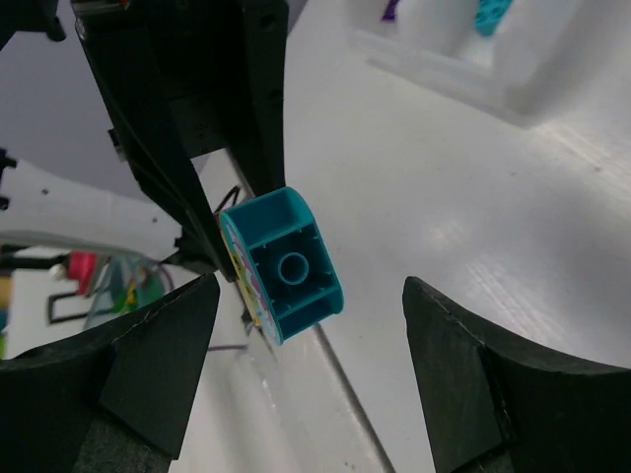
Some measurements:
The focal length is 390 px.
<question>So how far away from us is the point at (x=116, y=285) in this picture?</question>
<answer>Around 102.5 cm.</answer>
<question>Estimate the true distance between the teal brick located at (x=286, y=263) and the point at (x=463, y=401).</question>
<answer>Estimated: 9.2 cm.</answer>
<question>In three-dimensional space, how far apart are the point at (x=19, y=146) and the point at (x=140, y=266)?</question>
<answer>Around 36.0 cm.</answer>
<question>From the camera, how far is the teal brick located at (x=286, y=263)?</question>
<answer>15.9 cm from the camera.</answer>
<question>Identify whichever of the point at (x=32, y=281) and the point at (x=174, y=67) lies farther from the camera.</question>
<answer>Looks like the point at (x=32, y=281).</answer>
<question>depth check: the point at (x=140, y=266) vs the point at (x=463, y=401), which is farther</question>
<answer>The point at (x=140, y=266) is further away.</answer>
